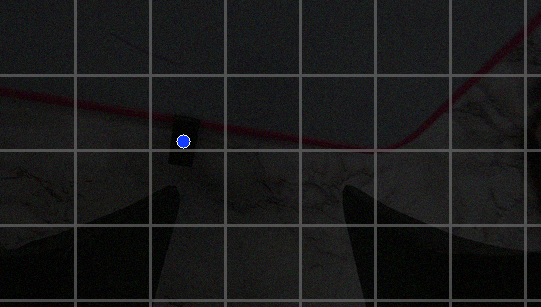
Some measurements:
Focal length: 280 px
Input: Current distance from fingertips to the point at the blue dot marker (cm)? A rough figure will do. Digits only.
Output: 5
